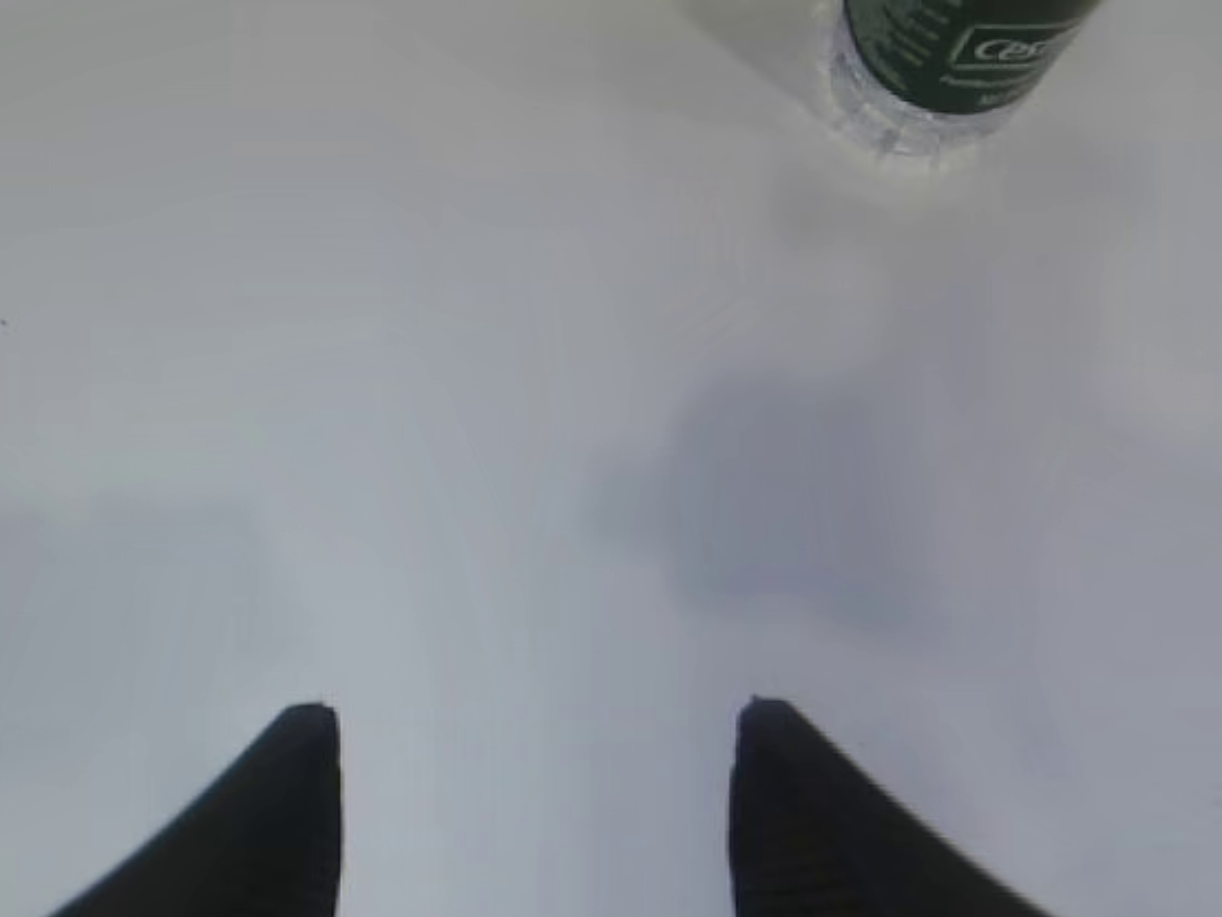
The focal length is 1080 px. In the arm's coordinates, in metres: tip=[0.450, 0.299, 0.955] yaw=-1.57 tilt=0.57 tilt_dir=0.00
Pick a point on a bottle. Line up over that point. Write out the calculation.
Bottle: at (929, 76)
Where the gripper would land: (523, 741)
Gap right in the image ≈ 0.106 m
Gap up in the image ≈ 0.176 m
Image right, in the arm's axes = (cos(yaw), sin(yaw)) = (cos(-1.57), sin(-1.57)) = (0.001, -1.000)
Image up, in the arm's axes = (-sin(yaw), cos(yaw)) = (1.000, 0.001)
Move = gap right × image right + gap up × image up = 0.106 × (0.001, -1.000) + 0.176 × (1.000, 0.001) = (0.176, -0.106) m
Goal = tip + move = (0.450, 0.299) + (0.176, -0.106) = (0.626, 0.193) m
Distance to move = √(0.176² + (-0.106)²) = 0.205 m
Lined up before the move (within 0.02 m)? 0.205 ≥ 0.02, so no
